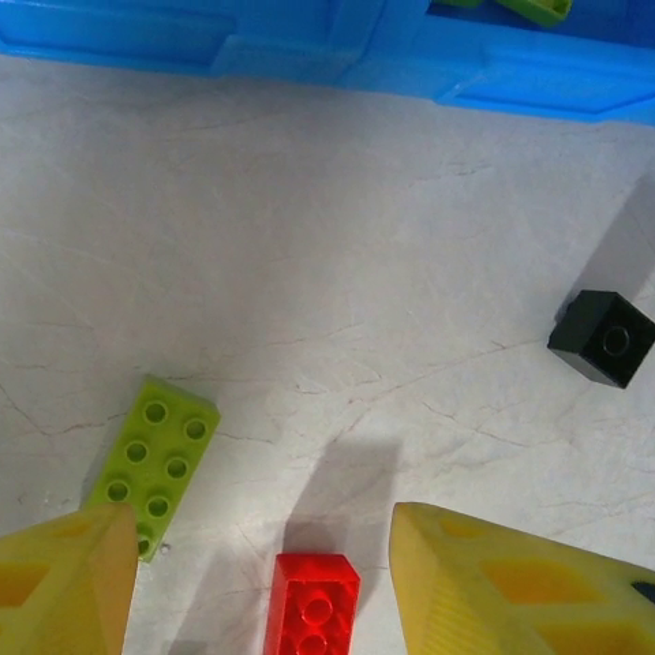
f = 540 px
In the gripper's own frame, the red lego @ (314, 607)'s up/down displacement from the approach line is 12.5 cm down.
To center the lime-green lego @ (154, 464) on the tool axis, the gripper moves 3.9 cm to the left and 6.0 cm down.
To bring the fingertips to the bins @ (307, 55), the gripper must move 1.4 cm to the right, 7.6 cm up and 11.2 cm forward.
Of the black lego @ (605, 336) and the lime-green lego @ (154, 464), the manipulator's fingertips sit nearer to the lime-green lego.
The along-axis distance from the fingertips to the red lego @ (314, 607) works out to 7.7 cm.
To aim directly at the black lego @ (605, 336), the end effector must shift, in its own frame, down.
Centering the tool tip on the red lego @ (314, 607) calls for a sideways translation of 2.2 cm to the right.
